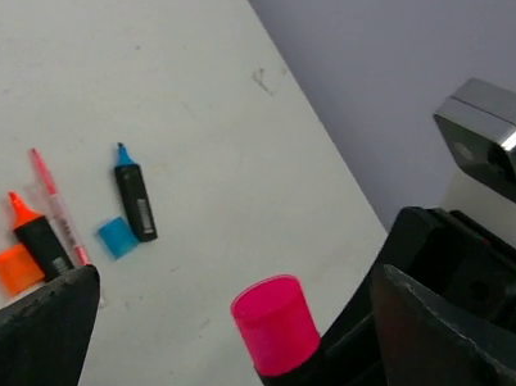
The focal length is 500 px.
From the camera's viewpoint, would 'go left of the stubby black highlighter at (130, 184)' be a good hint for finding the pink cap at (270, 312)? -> no
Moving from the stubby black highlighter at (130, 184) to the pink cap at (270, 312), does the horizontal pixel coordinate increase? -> yes
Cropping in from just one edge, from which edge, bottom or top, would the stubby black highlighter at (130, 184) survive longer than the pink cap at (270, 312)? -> bottom
